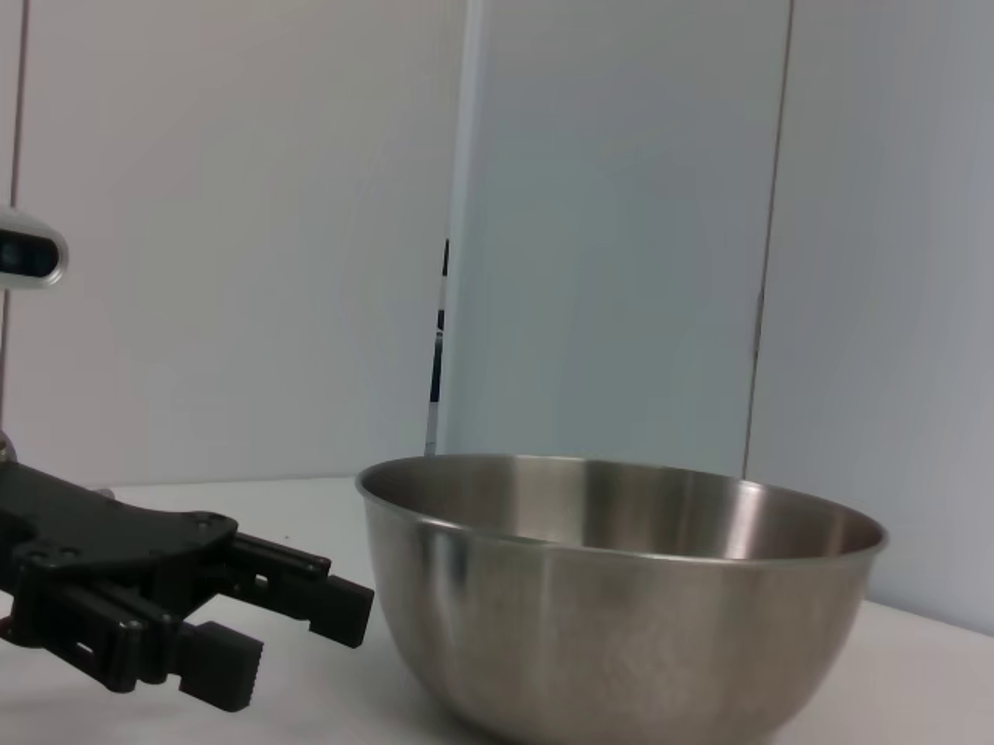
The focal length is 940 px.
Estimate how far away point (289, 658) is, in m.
0.459
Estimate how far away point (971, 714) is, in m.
0.455
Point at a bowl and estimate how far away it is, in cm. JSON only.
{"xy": [575, 601], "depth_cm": 31.9}
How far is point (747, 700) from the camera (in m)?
0.332
